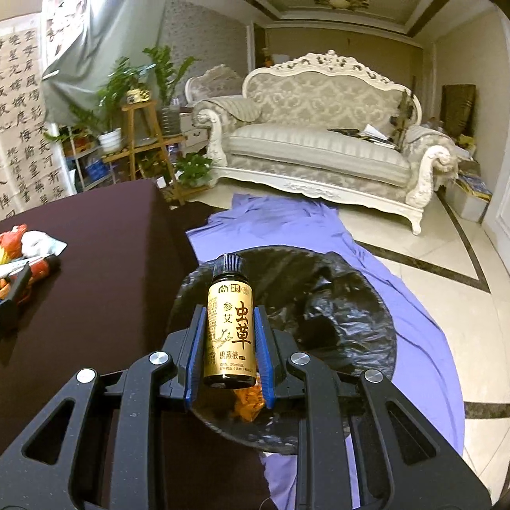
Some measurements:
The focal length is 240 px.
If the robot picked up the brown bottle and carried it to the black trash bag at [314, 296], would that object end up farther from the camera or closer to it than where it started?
Farther
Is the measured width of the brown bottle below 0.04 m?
Yes
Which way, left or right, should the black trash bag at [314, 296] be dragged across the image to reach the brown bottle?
Left
